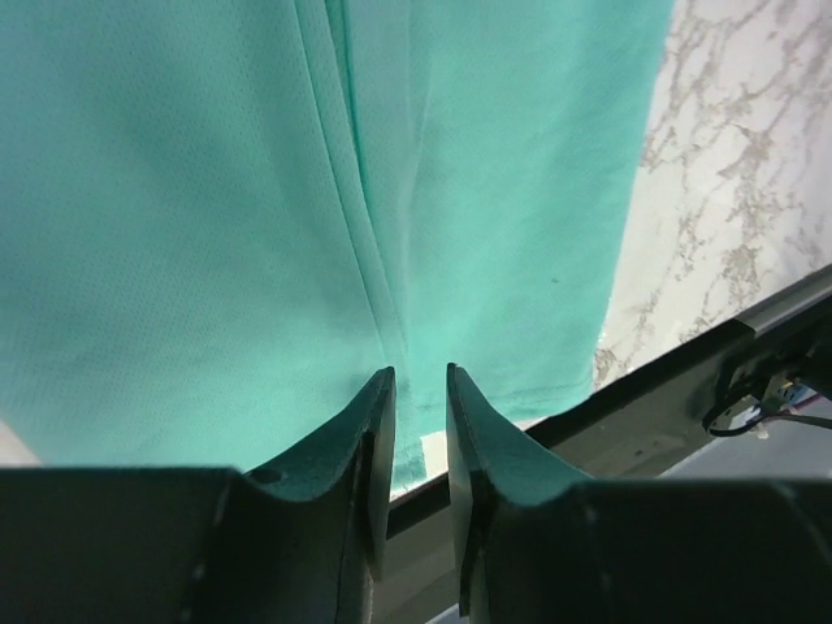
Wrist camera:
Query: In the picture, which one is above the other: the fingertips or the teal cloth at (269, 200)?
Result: The teal cloth at (269, 200).
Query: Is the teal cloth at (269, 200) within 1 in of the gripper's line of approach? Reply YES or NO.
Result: NO.
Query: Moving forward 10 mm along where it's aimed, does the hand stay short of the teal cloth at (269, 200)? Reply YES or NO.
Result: YES.
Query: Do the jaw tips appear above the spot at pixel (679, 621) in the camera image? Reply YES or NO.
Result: YES.
